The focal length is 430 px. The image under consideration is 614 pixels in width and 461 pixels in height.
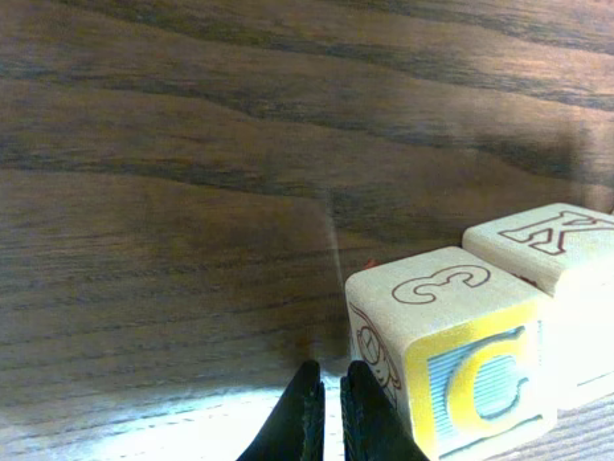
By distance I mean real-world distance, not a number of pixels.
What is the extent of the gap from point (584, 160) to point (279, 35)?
0.260 feet

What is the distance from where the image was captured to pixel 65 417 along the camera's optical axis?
88mm

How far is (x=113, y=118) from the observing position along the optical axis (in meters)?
0.077

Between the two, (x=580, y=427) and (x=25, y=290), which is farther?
(x=580, y=427)

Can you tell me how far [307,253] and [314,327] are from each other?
0.018 m

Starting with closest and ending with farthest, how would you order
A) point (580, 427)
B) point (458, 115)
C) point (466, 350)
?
point (466, 350) < point (458, 115) < point (580, 427)

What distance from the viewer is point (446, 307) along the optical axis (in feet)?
0.245

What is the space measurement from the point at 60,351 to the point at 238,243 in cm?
4.0

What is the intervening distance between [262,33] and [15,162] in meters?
0.048

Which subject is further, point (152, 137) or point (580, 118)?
point (580, 118)

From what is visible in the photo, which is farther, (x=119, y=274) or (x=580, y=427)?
(x=580, y=427)

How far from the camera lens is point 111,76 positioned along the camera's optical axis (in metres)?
0.075

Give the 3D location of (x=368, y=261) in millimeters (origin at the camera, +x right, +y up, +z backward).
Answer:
(14, -7, -95)

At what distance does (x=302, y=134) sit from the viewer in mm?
85

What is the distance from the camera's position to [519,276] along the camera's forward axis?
0.269ft

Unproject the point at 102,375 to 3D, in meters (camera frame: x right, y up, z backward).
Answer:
(-0.041, -0.029, -0.088)

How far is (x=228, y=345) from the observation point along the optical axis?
92mm

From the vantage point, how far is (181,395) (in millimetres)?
93

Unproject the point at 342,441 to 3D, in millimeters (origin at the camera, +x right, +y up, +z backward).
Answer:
(9, -52, -105)

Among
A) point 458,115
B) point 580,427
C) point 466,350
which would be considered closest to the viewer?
point 466,350

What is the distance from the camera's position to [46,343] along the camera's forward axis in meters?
0.084

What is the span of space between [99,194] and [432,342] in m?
0.064

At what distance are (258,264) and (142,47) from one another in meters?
0.045
